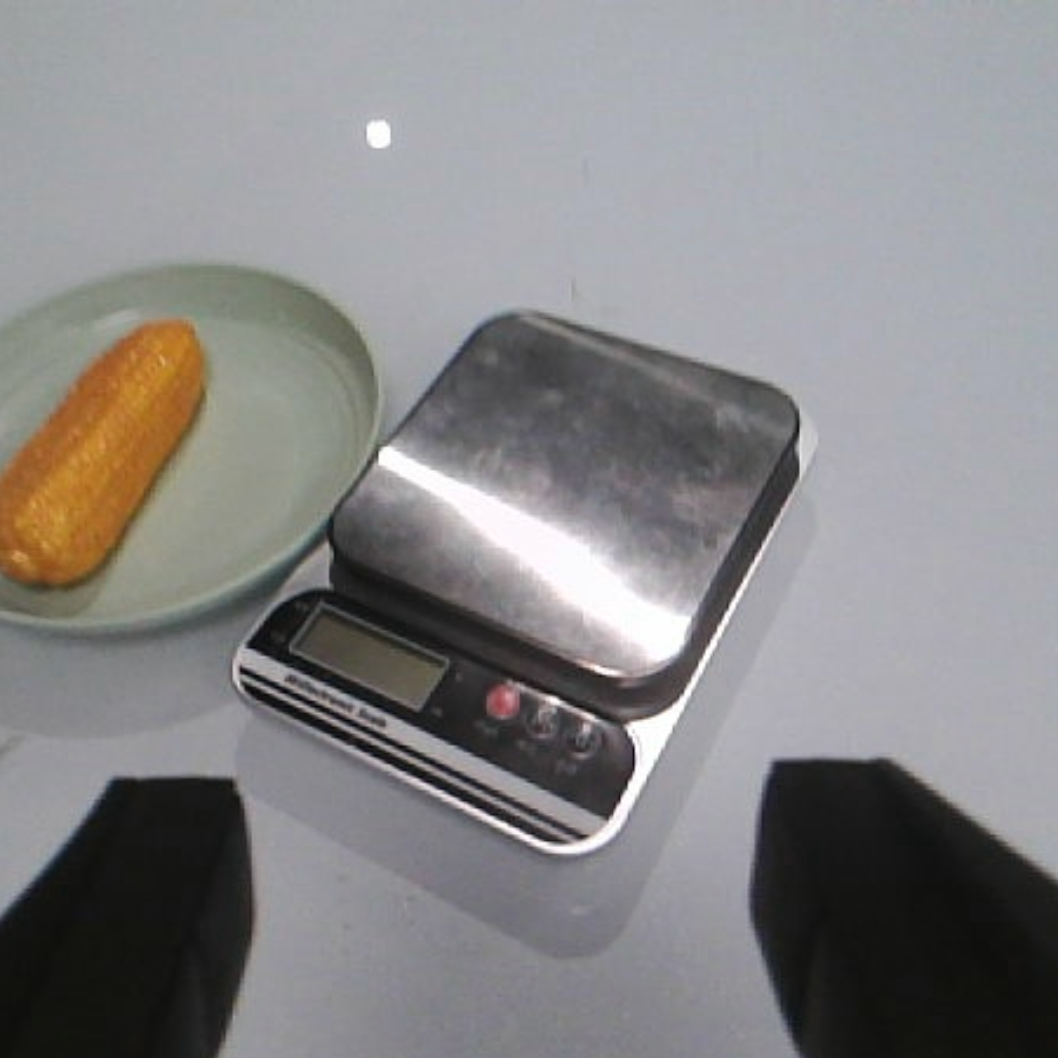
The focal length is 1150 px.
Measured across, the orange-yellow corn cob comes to 5 centimeters.
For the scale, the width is 14 centimeters.
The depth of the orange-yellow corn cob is 42 centimeters.
